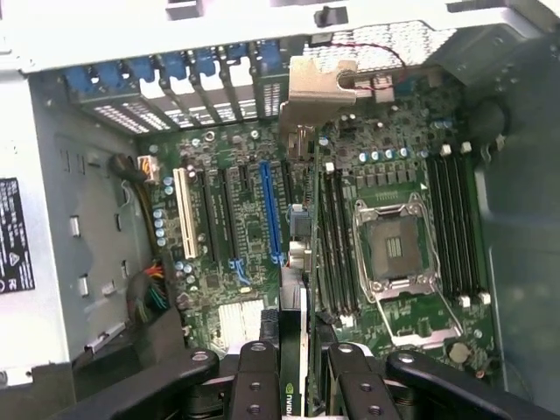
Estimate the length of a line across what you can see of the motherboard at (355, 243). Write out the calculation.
Real size ≈ 30.5 cm
Endpoints: (176, 277), (479, 221)
Size in the image = √((479 - 176)² + (277 - 221)²) = 308 px
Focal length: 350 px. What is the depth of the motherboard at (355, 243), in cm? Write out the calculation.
Depth = focal length × real size / size in the image = 350 × 30.5 / 308 = 34.7 cm
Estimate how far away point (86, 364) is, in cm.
20.0
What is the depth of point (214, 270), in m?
0.338
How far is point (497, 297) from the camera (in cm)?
33.5
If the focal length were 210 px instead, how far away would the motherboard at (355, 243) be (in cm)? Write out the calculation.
Depth = focal length × real size / size in the image = 210 × 30.5 / 308 = 20.8 cm
